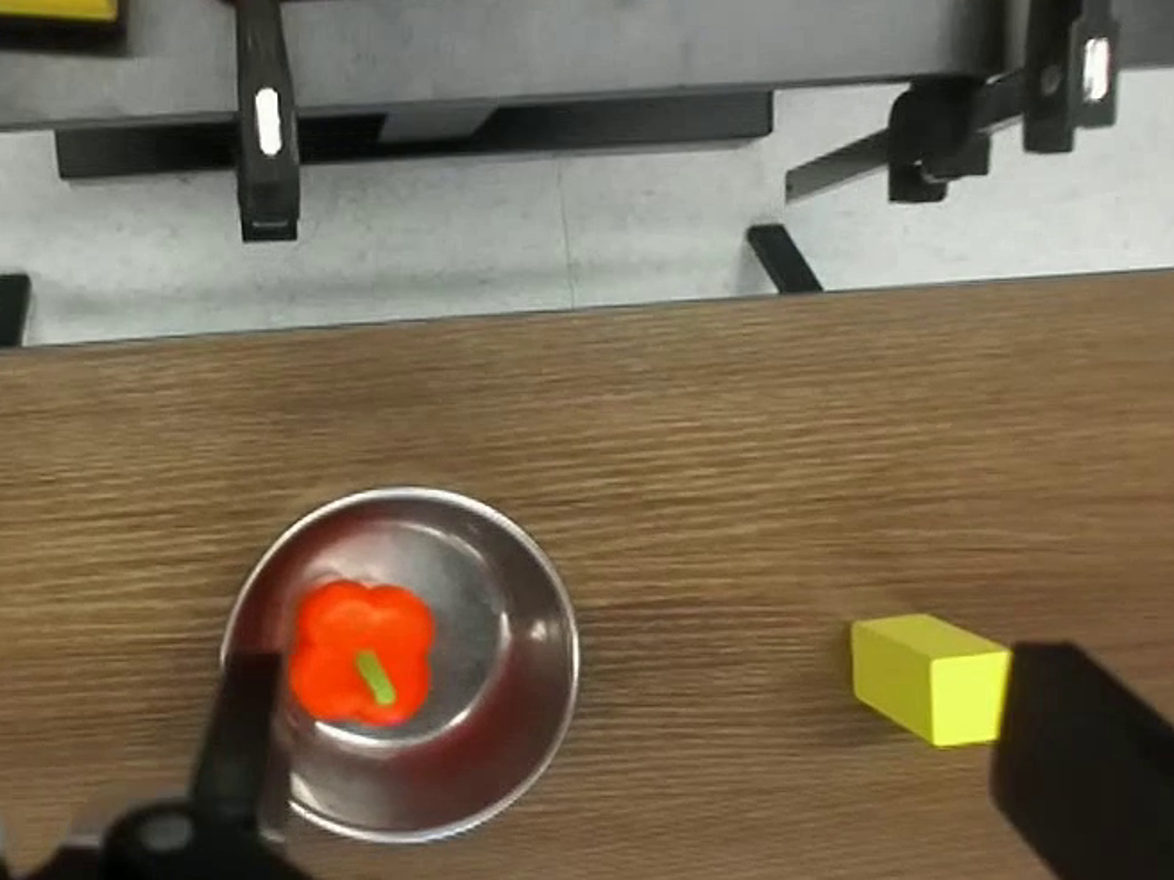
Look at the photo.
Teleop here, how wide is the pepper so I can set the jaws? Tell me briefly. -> Edge to edge, the pepper spans 1.8 inches.
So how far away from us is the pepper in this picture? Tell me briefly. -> In this image, the depth of the pepper is roughly 17.5 inches.
